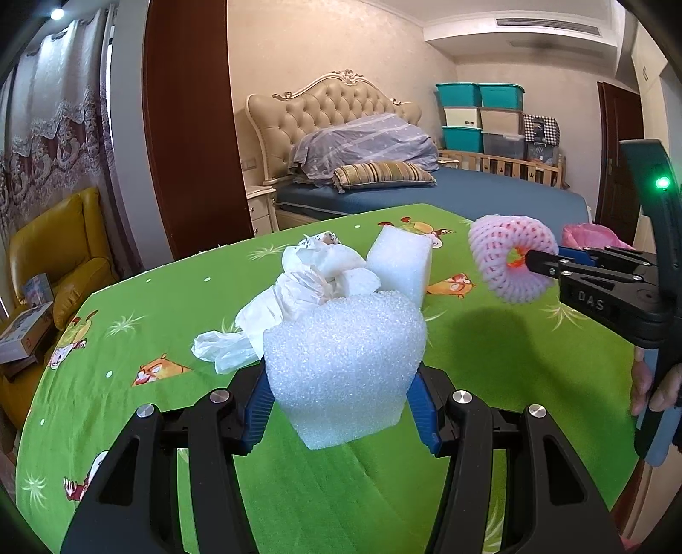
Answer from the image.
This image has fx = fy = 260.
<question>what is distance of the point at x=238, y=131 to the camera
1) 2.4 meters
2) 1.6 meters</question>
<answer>2</answer>
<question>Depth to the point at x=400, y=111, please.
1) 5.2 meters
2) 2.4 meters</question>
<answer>2</answer>
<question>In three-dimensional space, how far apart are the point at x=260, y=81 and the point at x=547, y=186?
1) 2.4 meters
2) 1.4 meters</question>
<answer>1</answer>
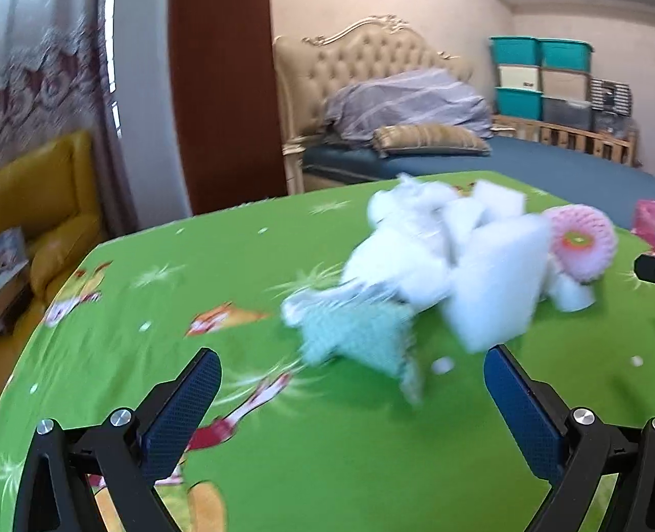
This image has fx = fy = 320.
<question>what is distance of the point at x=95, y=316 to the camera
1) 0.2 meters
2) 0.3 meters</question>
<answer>2</answer>
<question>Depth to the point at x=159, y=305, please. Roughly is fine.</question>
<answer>0.3 meters.</answer>
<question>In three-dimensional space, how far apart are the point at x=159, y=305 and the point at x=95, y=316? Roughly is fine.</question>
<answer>0.1 meters.</answer>
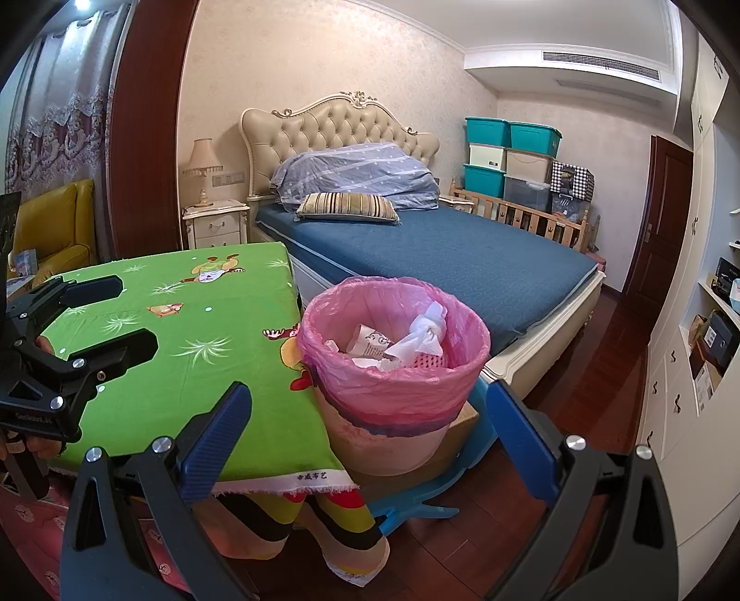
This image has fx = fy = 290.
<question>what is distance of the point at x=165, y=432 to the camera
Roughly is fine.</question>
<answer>0.2 meters.</answer>
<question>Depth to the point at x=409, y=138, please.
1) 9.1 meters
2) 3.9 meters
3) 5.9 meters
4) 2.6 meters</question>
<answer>4</answer>
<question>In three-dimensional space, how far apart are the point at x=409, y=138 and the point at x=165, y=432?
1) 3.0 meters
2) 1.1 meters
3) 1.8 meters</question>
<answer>1</answer>
